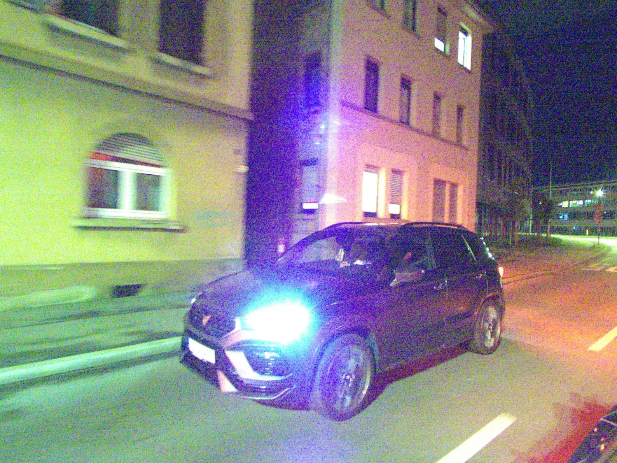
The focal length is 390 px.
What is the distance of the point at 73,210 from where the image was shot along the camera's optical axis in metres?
6.44

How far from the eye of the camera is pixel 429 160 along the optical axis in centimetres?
1405

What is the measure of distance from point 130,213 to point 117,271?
43.6 inches

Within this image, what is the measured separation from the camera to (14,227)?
19.4 feet

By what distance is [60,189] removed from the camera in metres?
6.32

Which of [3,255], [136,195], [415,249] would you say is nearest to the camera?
[415,249]

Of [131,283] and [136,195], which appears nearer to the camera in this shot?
[131,283]

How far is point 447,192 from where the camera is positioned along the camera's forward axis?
15535 mm

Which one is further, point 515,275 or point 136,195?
point 515,275

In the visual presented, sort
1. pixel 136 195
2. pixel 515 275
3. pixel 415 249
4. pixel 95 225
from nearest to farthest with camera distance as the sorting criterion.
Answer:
pixel 415 249
pixel 95 225
pixel 136 195
pixel 515 275

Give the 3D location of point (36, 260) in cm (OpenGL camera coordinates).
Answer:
(-435, -45, -611)

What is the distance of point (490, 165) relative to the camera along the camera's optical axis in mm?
31531

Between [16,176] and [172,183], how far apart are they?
2554 millimetres

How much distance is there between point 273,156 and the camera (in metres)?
12.9

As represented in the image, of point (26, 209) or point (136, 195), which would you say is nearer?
point (26, 209)

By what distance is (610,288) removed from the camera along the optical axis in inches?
406

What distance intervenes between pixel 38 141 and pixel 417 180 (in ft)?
36.3

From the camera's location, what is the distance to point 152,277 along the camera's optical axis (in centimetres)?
734

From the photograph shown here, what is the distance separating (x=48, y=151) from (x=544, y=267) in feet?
55.2

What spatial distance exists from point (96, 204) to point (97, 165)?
748mm

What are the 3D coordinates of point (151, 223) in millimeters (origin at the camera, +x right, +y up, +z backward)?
(-2981, 145, -7250)

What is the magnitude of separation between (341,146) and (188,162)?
462cm

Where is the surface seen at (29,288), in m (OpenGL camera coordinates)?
(-4.39, -0.86, -6.01)
